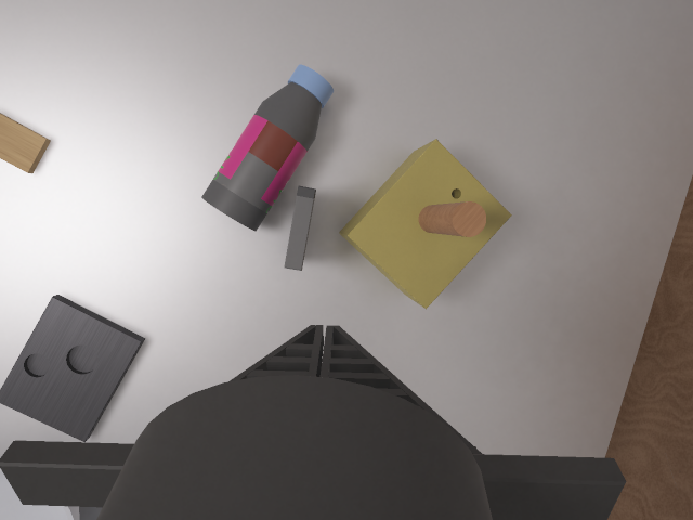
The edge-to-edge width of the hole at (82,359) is 2.2 cm.
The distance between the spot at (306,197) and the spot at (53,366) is 22.5 cm.
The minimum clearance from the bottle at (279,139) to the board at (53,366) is 11.4 cm.
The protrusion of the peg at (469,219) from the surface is 6.5 cm.
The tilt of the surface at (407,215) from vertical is 90°.
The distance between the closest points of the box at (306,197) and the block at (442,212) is 2.5 cm.
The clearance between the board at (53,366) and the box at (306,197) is 12.1 cm.
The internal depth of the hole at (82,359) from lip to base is 0.5 cm.
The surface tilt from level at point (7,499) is 0°.
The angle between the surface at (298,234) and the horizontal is 0°.
